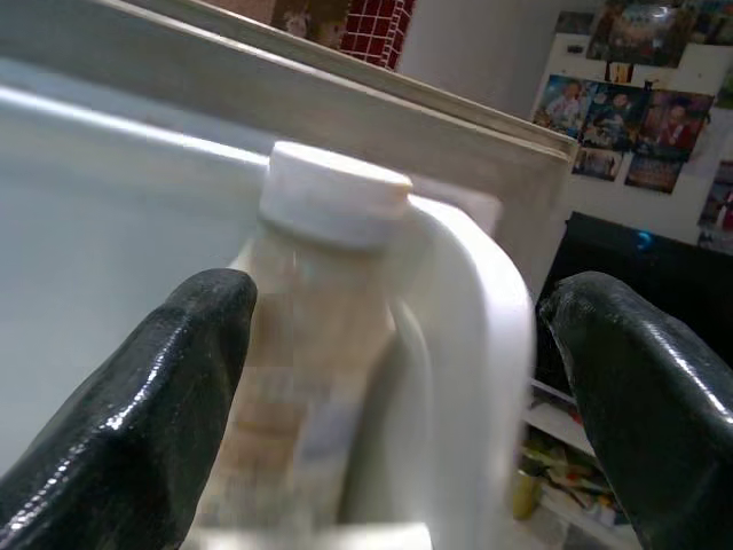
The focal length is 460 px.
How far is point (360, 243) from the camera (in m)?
0.112
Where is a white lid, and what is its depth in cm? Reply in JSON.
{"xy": [324, 195], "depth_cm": 10.7}
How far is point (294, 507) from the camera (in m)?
0.116
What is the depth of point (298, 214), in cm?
10.8
